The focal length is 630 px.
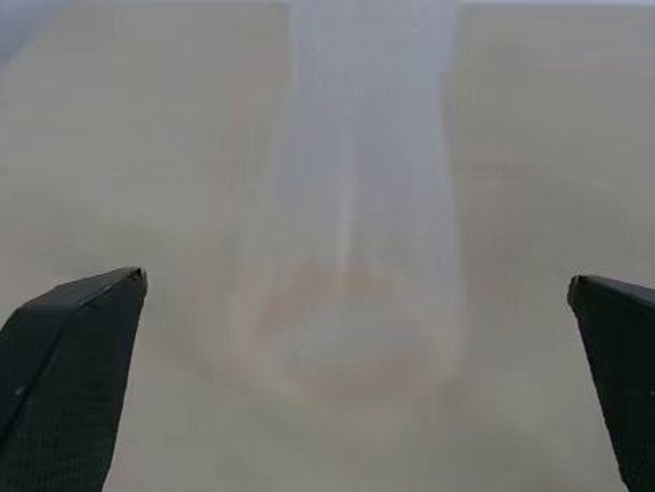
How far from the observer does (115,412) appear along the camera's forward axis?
86 mm

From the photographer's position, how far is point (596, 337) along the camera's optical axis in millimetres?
94

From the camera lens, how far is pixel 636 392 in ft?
0.27

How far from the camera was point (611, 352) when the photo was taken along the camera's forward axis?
3.55 inches

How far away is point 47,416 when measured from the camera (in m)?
0.06

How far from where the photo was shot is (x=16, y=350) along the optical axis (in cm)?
6.5

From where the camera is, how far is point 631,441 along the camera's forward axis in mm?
84

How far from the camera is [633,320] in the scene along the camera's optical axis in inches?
3.27

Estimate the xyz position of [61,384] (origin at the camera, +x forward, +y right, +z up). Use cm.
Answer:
(6.7, -2.9, -1.5)

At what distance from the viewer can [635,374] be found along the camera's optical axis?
0.08m
